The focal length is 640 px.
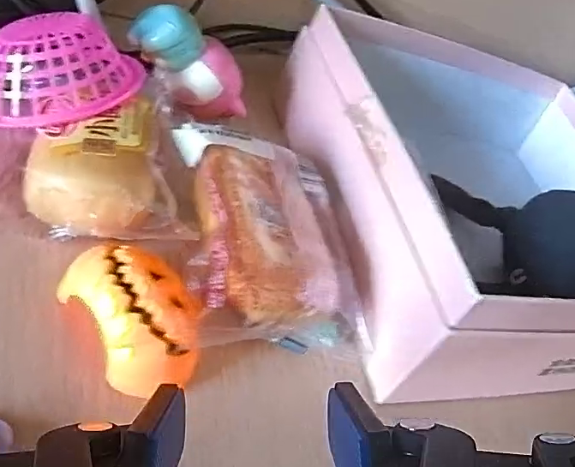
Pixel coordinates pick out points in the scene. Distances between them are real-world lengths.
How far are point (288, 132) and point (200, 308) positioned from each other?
14.6 cm

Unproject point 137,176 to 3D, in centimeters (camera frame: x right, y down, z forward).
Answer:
(-5.6, -2.2, 23.6)

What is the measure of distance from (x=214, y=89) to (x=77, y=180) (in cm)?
9.7

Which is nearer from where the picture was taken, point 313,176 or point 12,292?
point 12,292

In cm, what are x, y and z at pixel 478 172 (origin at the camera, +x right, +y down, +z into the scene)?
(12.4, -3.9, 39.9)

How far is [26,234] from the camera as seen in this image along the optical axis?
23.8 centimetres

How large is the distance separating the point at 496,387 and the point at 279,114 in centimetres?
18.4

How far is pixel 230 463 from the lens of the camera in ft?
0.68

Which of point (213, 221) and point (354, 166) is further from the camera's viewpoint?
point (354, 166)

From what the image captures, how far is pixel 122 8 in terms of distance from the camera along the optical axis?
35.8cm

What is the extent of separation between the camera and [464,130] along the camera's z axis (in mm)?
416

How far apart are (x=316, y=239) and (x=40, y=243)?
4.28 inches

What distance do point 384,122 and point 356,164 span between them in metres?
0.02

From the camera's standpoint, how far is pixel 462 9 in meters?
0.40

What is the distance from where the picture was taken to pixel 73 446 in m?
0.09

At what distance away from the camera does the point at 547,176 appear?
0.41 meters

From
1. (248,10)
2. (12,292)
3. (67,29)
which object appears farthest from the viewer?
(248,10)

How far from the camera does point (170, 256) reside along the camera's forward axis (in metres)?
0.23

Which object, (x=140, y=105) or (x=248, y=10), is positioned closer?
(x=140, y=105)

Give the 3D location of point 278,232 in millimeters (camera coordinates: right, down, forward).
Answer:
(-3, 0, 236)

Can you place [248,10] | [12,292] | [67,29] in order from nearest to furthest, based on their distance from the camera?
1. [12,292]
2. [67,29]
3. [248,10]

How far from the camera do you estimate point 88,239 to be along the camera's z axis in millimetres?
248

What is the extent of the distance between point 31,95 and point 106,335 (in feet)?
0.35
